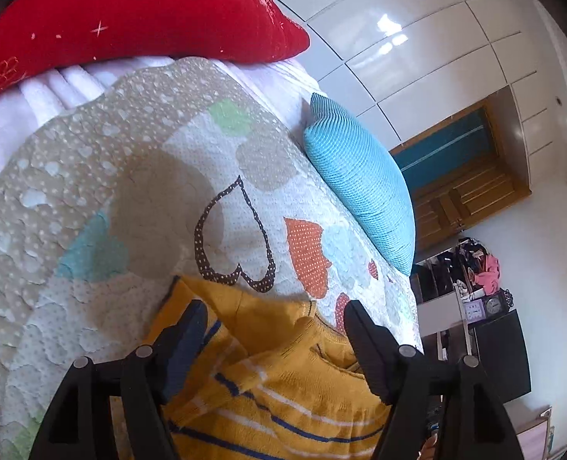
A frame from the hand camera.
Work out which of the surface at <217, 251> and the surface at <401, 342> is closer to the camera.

the surface at <217, 251>

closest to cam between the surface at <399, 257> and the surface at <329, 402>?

the surface at <329, 402>

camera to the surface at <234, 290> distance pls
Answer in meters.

~0.190 meters

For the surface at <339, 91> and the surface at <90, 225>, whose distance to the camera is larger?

the surface at <339, 91>

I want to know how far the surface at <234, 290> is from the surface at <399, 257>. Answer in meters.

~0.453 meters

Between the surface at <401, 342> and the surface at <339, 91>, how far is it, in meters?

~1.768 meters

